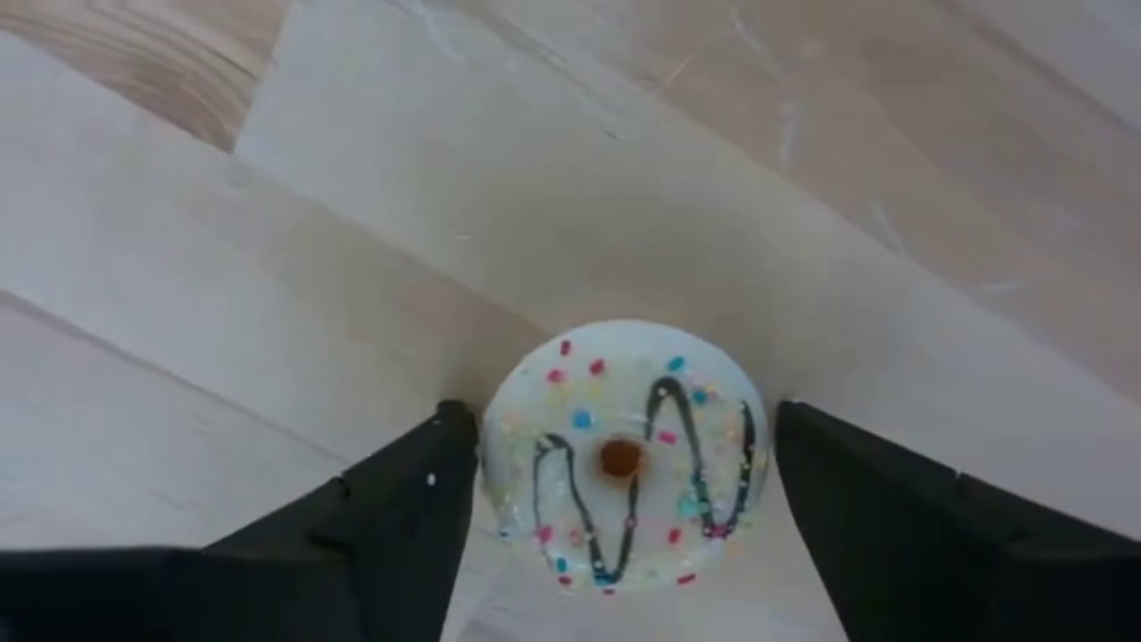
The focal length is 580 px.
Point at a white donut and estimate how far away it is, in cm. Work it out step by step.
Position in the image: (624, 444)
Opposite edges: (483, 469), (767, 441)
Apparent span = √((767 - 483)² + (469 - 441)²) = 285 px
Real span ≈ 4.8 cm
Distance from the camera = focal length · real span / apparent span = 580 · 4.8 / 285 = 9.8 cm
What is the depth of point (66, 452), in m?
0.11
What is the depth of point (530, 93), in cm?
9.0
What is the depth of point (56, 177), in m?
0.10
